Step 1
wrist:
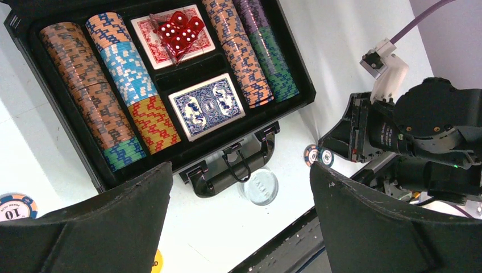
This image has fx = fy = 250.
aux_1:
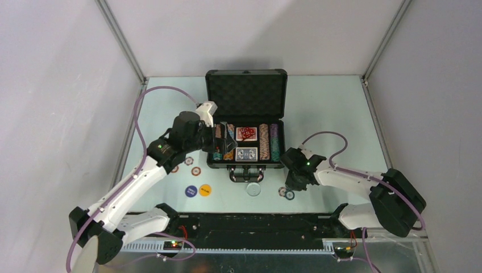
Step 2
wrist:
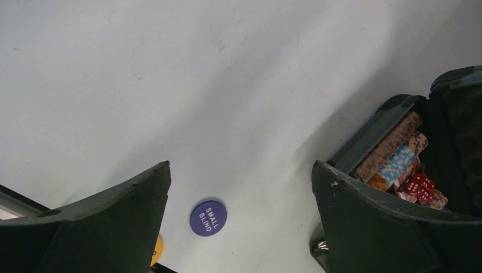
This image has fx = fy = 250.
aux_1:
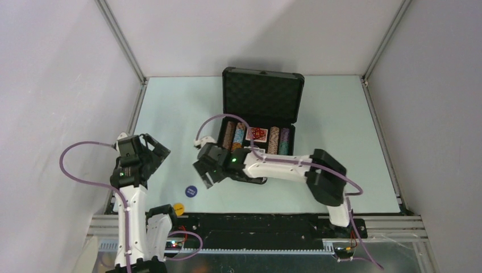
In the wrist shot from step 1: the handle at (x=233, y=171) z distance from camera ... 14 inches
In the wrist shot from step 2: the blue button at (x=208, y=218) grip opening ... 2 inches
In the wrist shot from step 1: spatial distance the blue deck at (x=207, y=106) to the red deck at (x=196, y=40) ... 4 inches
